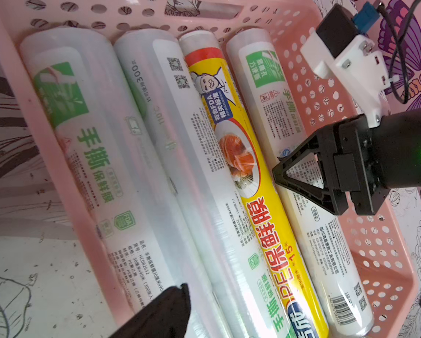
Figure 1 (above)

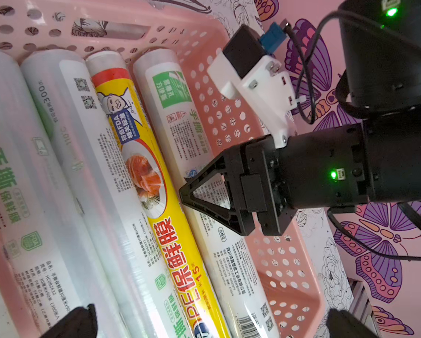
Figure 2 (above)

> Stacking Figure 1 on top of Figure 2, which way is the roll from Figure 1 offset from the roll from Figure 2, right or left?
right
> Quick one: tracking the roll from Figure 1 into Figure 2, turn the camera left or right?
left
